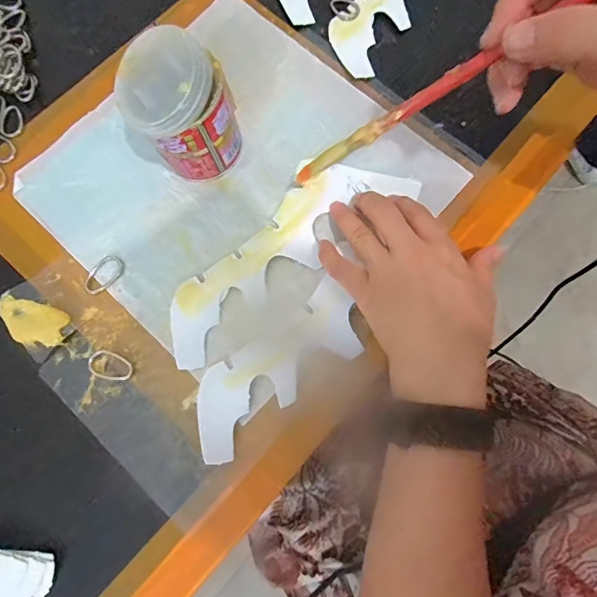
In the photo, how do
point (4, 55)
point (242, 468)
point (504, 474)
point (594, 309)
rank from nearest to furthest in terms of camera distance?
1. point (242, 468)
2. point (504, 474)
3. point (4, 55)
4. point (594, 309)

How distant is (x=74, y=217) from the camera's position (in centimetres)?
32.9

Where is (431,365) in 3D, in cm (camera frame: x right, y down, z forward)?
(7.2, 3.6, 22.5)

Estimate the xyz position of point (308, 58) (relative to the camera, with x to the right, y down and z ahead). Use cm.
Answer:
(0.9, -20.5, 35.3)

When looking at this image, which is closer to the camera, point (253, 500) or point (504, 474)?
point (253, 500)

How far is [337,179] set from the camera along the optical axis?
0.328 meters

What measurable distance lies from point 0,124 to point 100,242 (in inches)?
5.58

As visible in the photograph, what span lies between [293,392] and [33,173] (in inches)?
10.70

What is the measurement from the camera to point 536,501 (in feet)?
1.031

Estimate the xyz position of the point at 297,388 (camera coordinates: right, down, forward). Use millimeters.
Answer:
(-1, 65, 295)

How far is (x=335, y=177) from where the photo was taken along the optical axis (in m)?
0.328

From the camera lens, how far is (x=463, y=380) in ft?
0.735

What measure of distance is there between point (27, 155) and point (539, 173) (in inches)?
16.36

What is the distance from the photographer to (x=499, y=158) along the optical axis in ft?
1.091

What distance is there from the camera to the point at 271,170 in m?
0.332

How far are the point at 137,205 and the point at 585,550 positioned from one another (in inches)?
13.95

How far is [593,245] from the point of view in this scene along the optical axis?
3.233 feet

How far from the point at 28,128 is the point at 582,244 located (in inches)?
44.21

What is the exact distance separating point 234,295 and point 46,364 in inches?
5.79

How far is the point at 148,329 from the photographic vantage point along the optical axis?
0.308 meters

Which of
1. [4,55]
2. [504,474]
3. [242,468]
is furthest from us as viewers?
[4,55]
